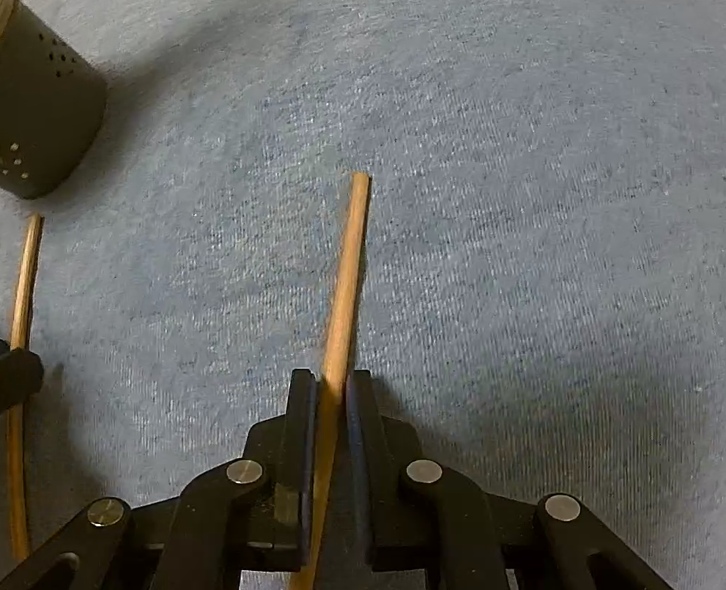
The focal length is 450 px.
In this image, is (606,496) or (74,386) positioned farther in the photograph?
(74,386)

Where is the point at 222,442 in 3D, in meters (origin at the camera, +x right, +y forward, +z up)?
(-0.044, 0.135, -0.048)

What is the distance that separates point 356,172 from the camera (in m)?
0.143

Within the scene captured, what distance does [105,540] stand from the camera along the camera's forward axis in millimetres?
58

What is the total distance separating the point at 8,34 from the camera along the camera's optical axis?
99 millimetres

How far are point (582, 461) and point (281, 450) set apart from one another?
90 mm

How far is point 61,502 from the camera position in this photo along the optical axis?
139mm

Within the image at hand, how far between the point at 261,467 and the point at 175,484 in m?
0.076

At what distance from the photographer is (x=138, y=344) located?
145mm

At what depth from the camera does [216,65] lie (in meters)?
0.161

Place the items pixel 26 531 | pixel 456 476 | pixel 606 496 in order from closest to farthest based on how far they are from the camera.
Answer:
pixel 456 476
pixel 606 496
pixel 26 531

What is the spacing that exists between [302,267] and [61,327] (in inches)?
4.16

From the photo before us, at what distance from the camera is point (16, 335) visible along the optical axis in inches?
5.88

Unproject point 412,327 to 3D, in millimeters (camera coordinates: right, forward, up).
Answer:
(15, 133, -10)

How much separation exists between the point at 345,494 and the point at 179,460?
5.7 cm

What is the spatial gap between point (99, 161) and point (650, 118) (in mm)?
222

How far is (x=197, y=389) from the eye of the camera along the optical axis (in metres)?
0.139

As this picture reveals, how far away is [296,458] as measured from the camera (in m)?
0.087

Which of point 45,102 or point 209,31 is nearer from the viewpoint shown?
point 45,102

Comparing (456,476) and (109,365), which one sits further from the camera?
(109,365)

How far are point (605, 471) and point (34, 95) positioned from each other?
237 millimetres

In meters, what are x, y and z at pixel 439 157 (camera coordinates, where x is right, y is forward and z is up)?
(0.025, 0.140, 0.044)

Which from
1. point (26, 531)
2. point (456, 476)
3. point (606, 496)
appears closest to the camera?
point (456, 476)
